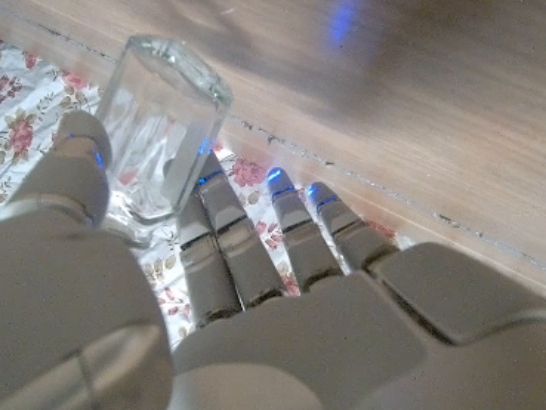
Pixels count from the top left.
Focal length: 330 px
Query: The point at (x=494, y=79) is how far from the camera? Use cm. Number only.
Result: 10.2
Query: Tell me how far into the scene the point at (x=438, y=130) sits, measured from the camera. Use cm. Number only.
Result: 15.0
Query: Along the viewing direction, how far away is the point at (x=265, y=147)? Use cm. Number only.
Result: 38.6
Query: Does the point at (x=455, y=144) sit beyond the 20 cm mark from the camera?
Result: Nope.
